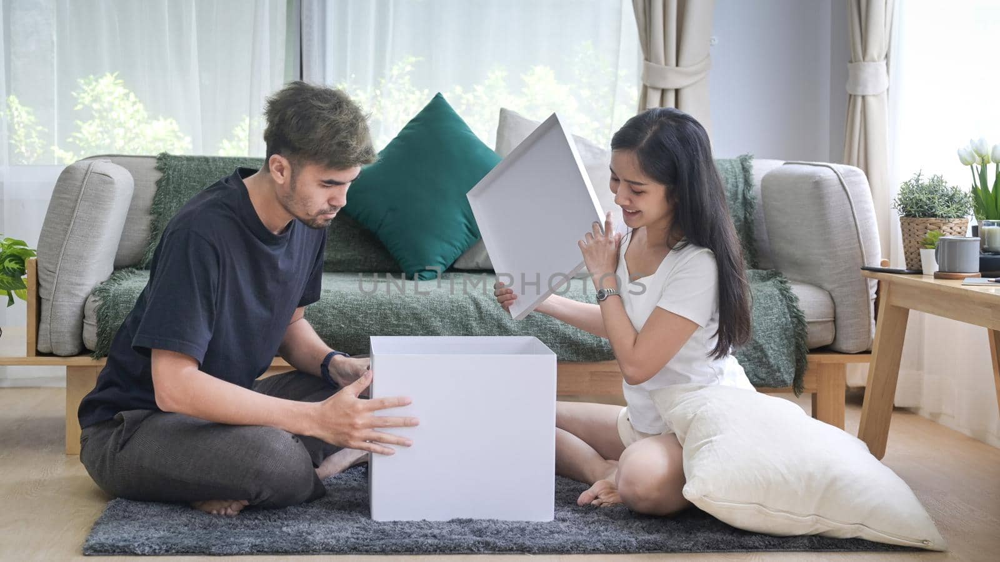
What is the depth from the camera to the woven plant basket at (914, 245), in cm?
216.2
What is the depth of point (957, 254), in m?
1.924
